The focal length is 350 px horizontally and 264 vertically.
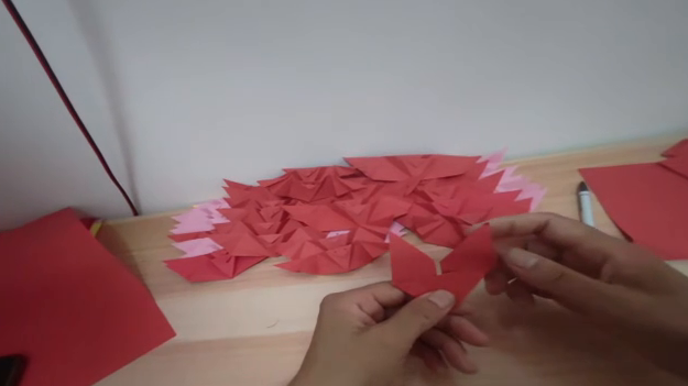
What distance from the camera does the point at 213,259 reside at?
1.076 ft

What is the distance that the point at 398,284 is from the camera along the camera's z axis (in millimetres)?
217

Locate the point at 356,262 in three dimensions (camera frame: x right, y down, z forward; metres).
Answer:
(0.011, 0.083, 0.310)

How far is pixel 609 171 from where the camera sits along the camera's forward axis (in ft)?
1.268

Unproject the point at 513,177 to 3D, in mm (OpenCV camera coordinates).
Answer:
(167, -17, 385)

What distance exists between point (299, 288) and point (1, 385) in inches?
11.14

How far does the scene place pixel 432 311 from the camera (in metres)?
0.198

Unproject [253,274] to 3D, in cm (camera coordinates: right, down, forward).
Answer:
(-8.8, 10.4, 31.8)

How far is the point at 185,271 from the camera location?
0.325 metres

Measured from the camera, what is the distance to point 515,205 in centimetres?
34.5

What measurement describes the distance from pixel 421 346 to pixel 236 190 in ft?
0.919

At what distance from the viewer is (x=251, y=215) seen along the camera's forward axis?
36.2cm

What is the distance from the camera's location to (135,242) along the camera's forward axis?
387 millimetres

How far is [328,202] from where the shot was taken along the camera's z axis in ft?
1.174

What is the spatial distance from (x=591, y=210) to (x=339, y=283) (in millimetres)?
238
